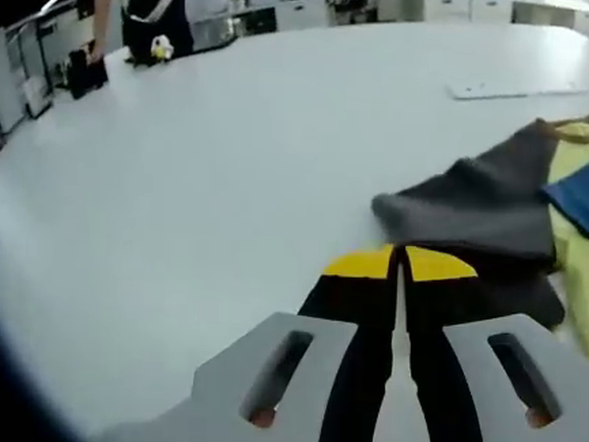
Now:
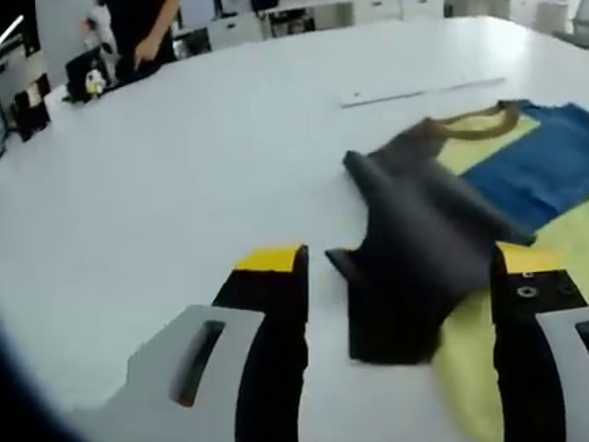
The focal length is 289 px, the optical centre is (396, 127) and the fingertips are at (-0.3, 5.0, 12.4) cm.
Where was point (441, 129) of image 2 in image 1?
[553, 131]
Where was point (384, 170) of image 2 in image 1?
[505, 164]
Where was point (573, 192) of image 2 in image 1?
out of view
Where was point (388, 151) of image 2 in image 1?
[509, 146]
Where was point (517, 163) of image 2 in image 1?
out of view
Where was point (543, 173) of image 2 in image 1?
out of view
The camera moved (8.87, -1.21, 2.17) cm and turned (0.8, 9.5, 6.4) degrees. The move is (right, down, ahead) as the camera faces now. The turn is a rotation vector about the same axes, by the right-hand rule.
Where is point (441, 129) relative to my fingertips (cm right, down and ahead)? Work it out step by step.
Same point in image 1: (553, 131)
Lens distortion: too large to triangulate
Estimated depth ≈ 33.8 cm
Right of the camera = (x - centre x) · depth / focal length = (441 - 396) · 33.8 / 289 = 5.3 cm
Down from the camera = (y - centre y) · depth / focal length = (129 - 127) · 33.8 / 289 = 0.2 cm
From the fingertips = (right, down, depth) - fingertips = (5.3, 0.2, 33.8) - (-0.3, 5.0, 12.4) = (5.6, -4.8, 21.4) cm
Between the fingers? no
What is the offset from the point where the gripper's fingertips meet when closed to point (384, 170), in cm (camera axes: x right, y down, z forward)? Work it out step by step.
Same point in image 1: (505, 164)
Lens distortion: too large to triangulate
Estimated depth ≈ 26.4 cm
Right of the camera = (x - centre x) · depth / focal length = (384 - 396) · 26.4 / 289 = -1.1 cm
Down from the camera = (y - centre y) · depth / focal length = (170 - 127) · 26.4 / 289 = 3.9 cm
From the fingertips = (right, down, depth) - fingertips = (-1.1, 3.9, 26.4) - (-0.3, 5.0, 12.4) = (-0.8, -1.1, 14.0) cm
Between the fingers? no
